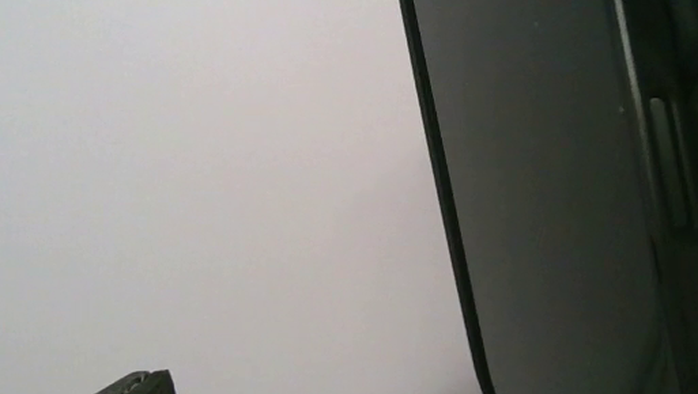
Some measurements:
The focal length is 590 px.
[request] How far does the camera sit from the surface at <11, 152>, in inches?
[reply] Approximately 14.6 inches.
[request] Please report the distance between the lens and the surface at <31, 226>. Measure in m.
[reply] It's about 0.390 meters away.
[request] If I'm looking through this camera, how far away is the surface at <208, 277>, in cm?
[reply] It's 40.8 centimeters away.
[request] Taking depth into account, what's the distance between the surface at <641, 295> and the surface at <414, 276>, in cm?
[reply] It comes to 34.0 centimeters.
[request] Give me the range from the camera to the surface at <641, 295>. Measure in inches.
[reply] About 2.9 inches.
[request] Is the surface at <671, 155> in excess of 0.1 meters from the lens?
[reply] nope
